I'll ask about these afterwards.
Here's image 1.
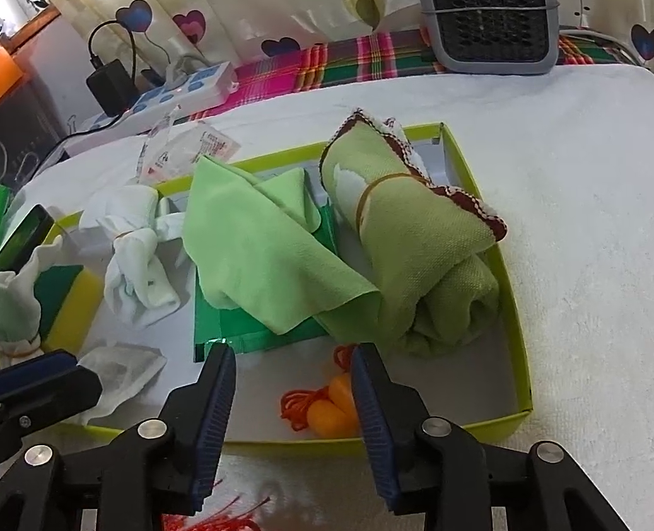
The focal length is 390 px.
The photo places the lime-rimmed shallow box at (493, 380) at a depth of 13.2cm.
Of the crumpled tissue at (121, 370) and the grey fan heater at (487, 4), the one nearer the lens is the crumpled tissue.
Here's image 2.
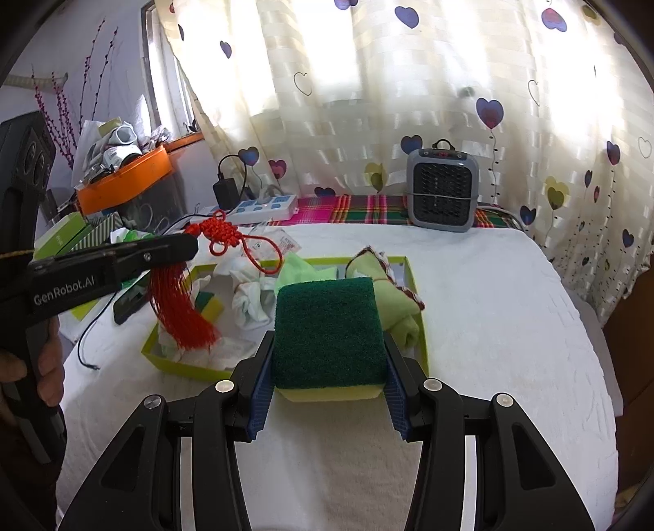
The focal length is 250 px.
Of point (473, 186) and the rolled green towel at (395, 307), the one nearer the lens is the rolled green towel at (395, 307).
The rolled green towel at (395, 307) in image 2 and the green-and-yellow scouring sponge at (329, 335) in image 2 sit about 10.3cm from each other.
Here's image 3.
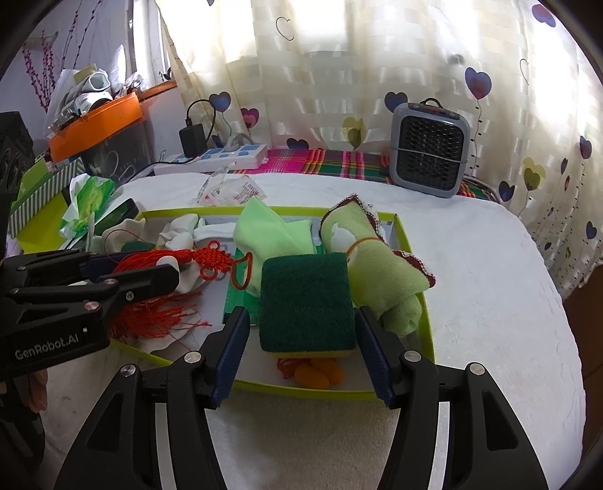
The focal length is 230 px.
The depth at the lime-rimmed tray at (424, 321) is 12.0cm.
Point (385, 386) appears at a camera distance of 6.8cm.
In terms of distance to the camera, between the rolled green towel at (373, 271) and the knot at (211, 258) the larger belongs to the knot.
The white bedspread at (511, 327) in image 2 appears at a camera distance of 21.2cm.
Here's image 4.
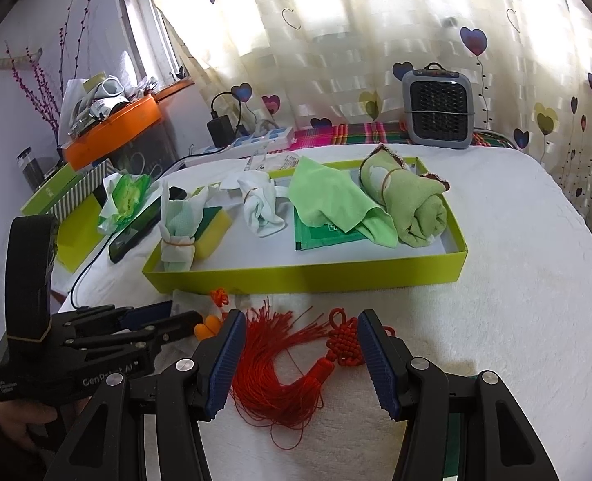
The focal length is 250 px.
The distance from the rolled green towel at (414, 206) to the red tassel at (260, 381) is 16.3cm.
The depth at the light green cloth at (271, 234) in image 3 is 15.8cm.
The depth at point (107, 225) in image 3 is 25.3cm.
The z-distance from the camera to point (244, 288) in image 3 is 15.9cm.
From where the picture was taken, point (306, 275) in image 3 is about 12.1cm away.
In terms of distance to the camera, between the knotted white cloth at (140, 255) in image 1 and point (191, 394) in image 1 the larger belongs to the knotted white cloth at (140, 255) in image 1.
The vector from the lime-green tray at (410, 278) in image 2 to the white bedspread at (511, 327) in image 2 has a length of 13.1cm.
